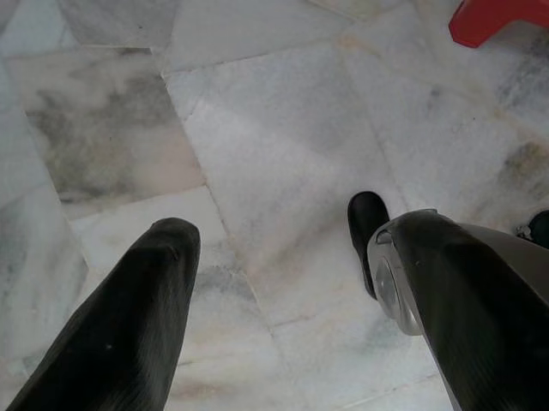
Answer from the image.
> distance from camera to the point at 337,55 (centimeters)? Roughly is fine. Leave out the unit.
62
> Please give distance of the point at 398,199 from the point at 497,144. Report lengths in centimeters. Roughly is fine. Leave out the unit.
19
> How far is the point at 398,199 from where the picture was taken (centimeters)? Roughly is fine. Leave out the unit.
62
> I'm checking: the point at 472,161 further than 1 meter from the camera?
nope
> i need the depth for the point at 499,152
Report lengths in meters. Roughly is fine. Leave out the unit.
0.60
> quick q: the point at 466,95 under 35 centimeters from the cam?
nope
